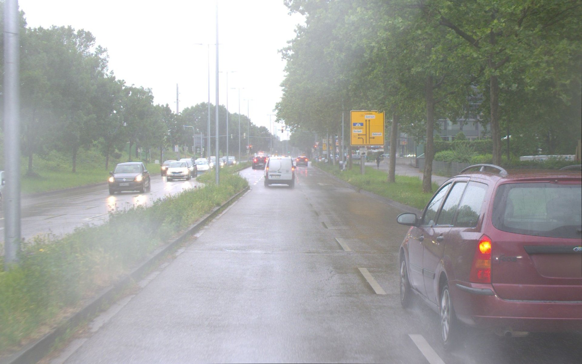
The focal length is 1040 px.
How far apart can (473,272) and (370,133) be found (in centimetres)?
7181

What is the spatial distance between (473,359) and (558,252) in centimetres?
94

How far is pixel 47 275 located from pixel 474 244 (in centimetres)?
385

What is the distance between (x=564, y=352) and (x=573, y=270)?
566 millimetres

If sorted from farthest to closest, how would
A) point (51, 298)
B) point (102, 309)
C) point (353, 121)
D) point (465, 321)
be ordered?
point (353, 121) → point (102, 309) → point (51, 298) → point (465, 321)

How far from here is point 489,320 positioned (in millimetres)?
7231

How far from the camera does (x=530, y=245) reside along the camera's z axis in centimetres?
699

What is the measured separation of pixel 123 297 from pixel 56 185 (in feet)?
156

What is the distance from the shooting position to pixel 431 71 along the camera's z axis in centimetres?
4112

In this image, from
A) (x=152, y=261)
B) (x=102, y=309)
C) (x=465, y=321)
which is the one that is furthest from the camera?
(x=152, y=261)

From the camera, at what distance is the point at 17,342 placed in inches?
296

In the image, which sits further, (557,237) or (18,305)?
(18,305)

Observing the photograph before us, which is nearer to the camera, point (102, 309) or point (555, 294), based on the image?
point (555, 294)

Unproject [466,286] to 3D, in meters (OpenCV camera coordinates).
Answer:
(1.29, 0.78, 7.56)

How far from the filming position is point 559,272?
700 cm

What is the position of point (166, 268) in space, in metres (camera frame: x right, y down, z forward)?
(-1.71, 1.25, 14.45)

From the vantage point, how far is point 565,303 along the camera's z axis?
699 centimetres

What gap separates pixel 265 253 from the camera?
1697cm

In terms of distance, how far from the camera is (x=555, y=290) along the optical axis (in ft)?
23.1

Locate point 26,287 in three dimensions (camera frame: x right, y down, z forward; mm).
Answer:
(-2183, 897, 8636)

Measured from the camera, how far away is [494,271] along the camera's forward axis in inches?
277

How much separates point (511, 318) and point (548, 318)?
0.25 m
